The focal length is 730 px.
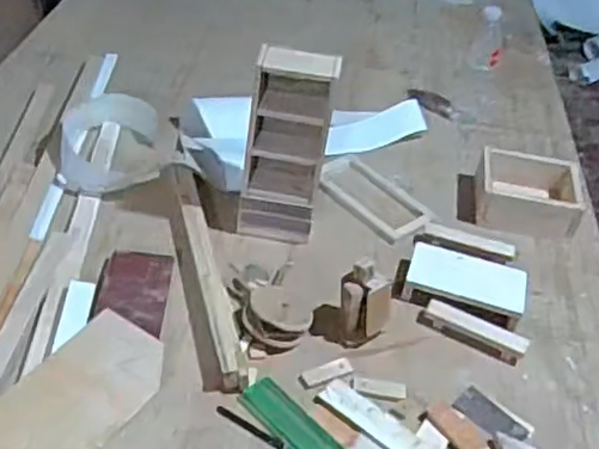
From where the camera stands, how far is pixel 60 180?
3.781 feet

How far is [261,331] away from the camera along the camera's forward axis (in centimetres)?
95.1

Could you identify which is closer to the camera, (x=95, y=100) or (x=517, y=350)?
(x=517, y=350)

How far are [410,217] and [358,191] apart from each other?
0.104 metres

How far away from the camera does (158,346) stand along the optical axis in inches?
35.58

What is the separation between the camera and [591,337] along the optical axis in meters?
1.063

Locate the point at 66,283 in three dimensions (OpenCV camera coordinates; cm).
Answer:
(-31.5, 8.0, 97.9)

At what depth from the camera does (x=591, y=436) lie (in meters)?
0.930

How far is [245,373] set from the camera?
0.887 meters

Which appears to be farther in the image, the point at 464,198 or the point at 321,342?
the point at 464,198

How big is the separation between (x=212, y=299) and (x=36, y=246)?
0.883 ft

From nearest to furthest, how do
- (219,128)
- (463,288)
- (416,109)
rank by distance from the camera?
(463,288)
(219,128)
(416,109)

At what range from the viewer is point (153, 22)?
5.625ft

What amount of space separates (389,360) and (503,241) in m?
0.332

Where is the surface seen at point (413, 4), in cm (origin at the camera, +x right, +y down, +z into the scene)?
(30.3, -59.0, 196.4)

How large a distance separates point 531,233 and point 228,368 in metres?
0.586

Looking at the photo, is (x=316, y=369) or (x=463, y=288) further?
(x=463, y=288)

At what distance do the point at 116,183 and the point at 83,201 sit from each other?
72mm

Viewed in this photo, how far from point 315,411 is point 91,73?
0.851 metres

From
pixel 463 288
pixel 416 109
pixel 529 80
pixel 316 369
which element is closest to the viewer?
pixel 316 369

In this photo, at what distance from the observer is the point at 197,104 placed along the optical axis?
1.294m

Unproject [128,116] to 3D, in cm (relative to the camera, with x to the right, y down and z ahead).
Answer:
(-30.5, -19.3, 129.3)

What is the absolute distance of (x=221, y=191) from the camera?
115.5 centimetres
